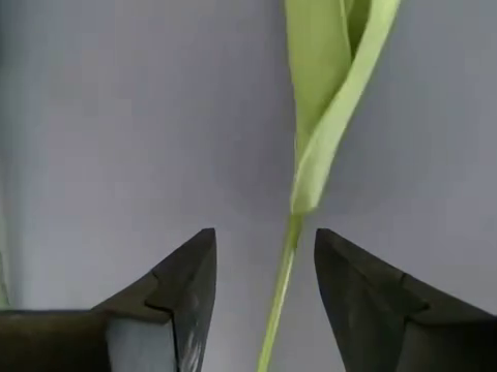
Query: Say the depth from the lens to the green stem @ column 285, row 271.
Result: 13.0cm
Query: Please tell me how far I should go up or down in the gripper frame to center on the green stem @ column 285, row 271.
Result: down by 2.0cm
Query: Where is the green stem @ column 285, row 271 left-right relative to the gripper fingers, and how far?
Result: right by 0.9cm
